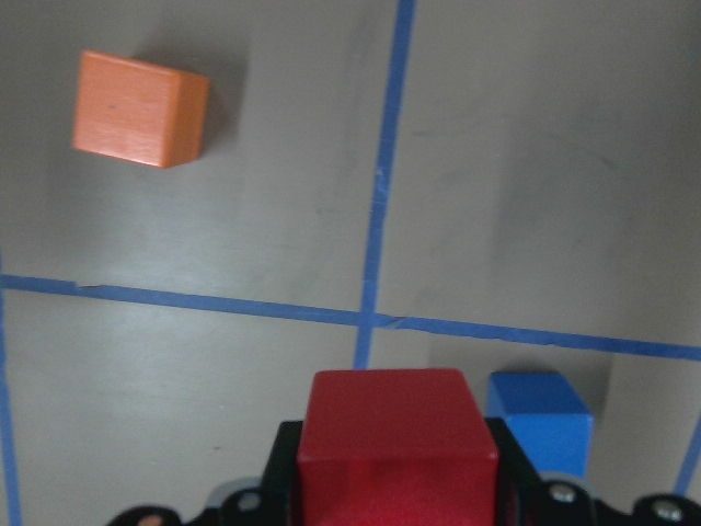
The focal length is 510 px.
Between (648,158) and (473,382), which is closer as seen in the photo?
(648,158)

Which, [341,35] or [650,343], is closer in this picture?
[341,35]

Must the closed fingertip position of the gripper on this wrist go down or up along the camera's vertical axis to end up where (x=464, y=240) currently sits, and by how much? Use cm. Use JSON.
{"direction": "up", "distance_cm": 7.1}

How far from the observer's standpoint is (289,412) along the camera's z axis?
352 mm

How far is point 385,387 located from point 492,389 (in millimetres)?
195

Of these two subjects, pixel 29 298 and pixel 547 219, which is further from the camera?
pixel 29 298

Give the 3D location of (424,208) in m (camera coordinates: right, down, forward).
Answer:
(0.043, -0.033, 0.309)

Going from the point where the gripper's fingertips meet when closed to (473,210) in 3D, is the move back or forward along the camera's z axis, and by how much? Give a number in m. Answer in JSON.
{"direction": "forward", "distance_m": 0.148}

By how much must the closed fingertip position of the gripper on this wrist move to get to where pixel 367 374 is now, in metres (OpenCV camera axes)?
(-0.007, -0.022, 0.005)

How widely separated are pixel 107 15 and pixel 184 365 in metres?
0.217

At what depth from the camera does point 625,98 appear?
28.8 cm

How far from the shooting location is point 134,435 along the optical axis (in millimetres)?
360

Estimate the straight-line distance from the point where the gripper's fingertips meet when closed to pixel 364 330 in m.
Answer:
0.173

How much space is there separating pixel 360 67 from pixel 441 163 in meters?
0.072

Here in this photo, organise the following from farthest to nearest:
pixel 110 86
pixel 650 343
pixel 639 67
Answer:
pixel 650 343, pixel 639 67, pixel 110 86

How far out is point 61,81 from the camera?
0.295 meters

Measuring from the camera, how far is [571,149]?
0.297 m

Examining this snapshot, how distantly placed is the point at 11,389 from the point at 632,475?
17.28 inches

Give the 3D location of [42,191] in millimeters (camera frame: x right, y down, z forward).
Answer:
(-192, -44, 314)

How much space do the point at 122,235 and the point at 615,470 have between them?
0.369m

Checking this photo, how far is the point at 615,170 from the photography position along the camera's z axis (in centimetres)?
29.9

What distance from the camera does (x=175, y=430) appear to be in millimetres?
358

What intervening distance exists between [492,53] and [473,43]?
0.012m

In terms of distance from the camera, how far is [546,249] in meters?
0.313

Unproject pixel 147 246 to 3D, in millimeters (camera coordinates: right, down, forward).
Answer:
(-129, -11, 321)

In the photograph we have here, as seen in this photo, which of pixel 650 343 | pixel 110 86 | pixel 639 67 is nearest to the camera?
pixel 110 86

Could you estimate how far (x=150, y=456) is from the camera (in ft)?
1.198
